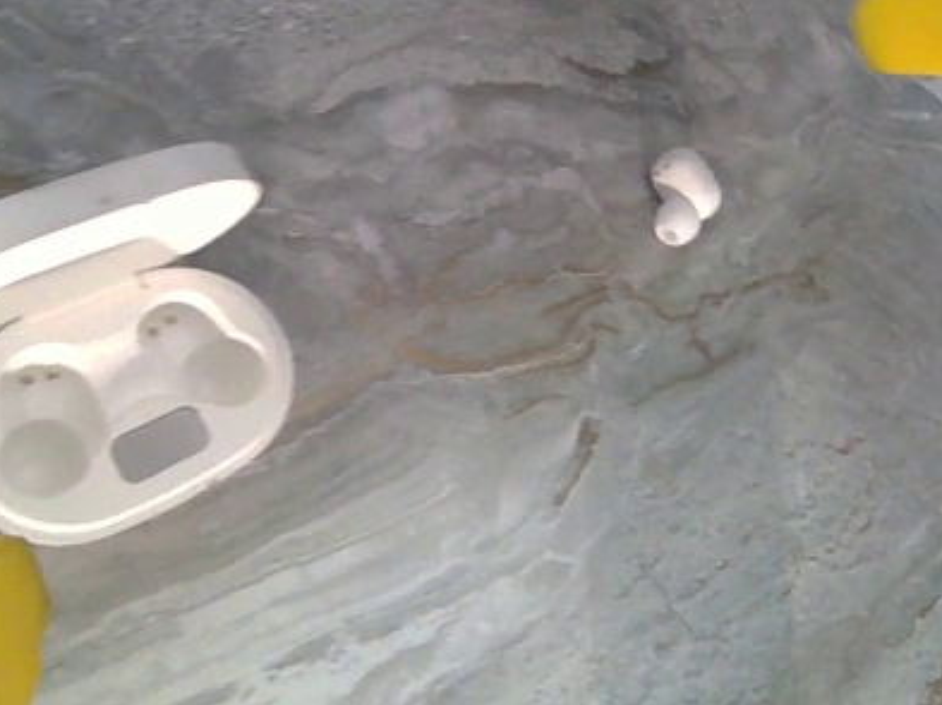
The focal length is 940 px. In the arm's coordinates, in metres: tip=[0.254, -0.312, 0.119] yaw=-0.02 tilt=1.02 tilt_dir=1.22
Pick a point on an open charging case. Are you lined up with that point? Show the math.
Open charging case: pixel (113, 396)
Spot straight below the gripper: (253, 649)
Error right in the picture ≈ -0.034 m
Error up in the picture ≈ 0.038 m
Picture right, in the arm's axes = (cos(yaw), sin(yaw)) = (cos(-0.02), sin(-0.02)) = (1.000, -0.020)
Picture up, in the arm's axes = (-sin(yaw), cos(yaw)) = (0.020, 1.000)
Move = error right × picture right + error up × picture up = -0.034 × (1.000, -0.020) + 0.038 × (0.020, 1.000) = (-0.033, 0.039) m
Target = tip + move = (0.254, -0.312) + (-0.033, 0.039) = (0.221, -0.273) m
Length of the move = √((-0.033)² + 0.039²) = 0.051 m
Lined up (within 0.02 m)? 0.051 ≥ 0.02, so no
